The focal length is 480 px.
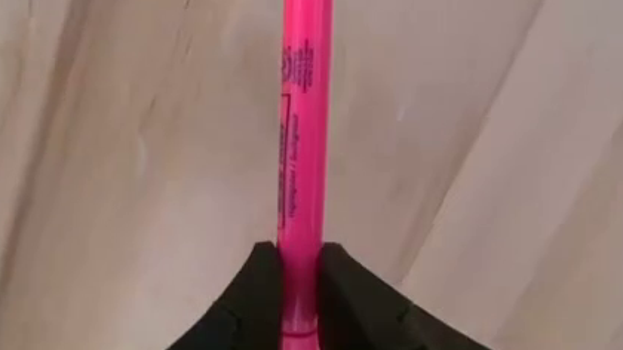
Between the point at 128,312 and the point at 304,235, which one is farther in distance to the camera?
the point at 128,312

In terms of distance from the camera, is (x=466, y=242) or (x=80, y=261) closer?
(x=80, y=261)

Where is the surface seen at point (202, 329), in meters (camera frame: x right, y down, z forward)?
(-0.015, 0.021, 0.065)

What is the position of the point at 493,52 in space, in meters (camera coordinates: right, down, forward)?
(0.059, -0.040, 0.166)

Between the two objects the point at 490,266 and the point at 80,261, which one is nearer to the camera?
the point at 80,261

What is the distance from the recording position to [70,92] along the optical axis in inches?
5.74

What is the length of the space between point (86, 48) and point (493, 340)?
18.4 cm

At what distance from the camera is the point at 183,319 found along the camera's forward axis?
0.565ft

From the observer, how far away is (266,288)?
0.081 metres

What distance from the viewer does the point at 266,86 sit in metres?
0.156

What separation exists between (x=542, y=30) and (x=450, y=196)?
0.202ft

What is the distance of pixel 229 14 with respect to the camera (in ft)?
0.486

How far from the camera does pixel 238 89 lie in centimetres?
15.5

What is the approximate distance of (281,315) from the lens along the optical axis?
0.073 metres

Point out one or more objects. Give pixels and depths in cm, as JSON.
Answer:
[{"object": "pink marker", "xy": [301, 92], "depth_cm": 9.2}]

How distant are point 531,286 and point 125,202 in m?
0.155

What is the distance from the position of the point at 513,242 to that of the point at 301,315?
0.384ft

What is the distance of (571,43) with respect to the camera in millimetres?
169
